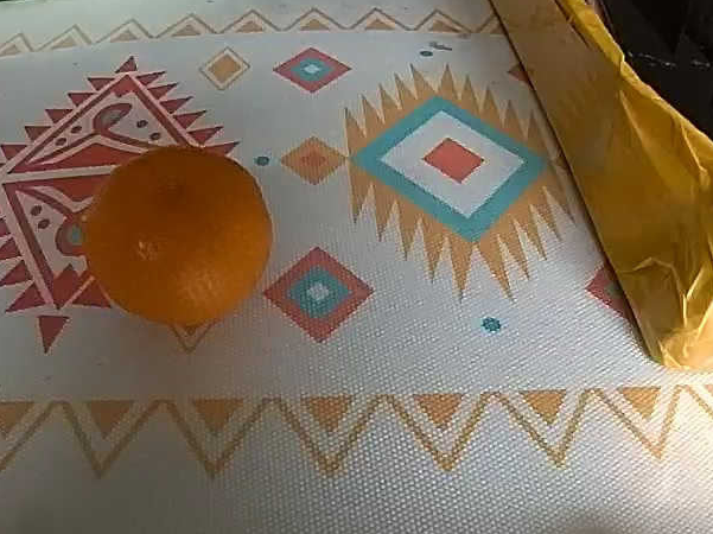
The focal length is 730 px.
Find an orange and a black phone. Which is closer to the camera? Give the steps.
Orange: pixel (176, 233), depth ~ 12.8 cm
Black phone: pixel (696, 35), depth ~ 20.6 cm
Depths: 12.8 < 20.6
Closer: orange
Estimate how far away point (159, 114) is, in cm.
19.5
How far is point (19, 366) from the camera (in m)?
0.143
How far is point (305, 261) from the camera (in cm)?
16.0
